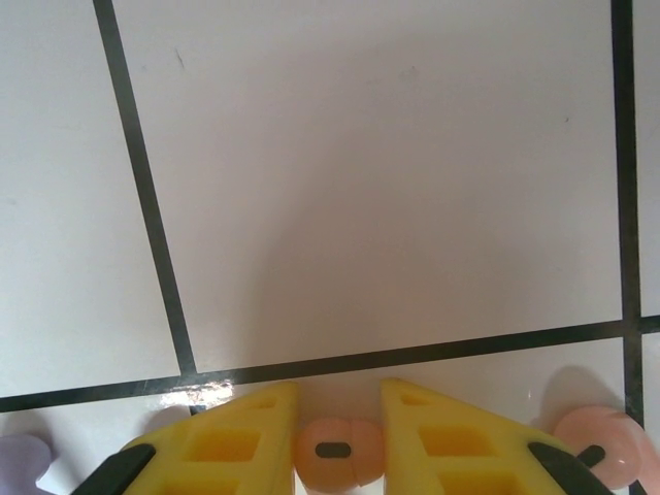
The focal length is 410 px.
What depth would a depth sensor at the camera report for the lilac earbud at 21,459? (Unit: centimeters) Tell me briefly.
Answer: The depth is 9.5 cm.
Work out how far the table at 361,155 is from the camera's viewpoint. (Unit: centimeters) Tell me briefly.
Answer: Maybe 8.4 cm.
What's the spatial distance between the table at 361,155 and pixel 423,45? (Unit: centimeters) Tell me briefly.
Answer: The distance is about 2.4 cm.
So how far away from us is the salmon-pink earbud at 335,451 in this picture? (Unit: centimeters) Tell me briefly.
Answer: Maybe 8.8 cm.
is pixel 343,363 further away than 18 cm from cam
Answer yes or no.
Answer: no
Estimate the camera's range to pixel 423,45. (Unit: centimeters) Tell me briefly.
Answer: Around 8.0 cm.
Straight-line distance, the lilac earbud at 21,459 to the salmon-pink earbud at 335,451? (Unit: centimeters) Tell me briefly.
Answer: Roughly 7.4 cm.
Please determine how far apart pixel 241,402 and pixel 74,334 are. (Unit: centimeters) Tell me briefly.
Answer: They're about 4.7 cm apart.
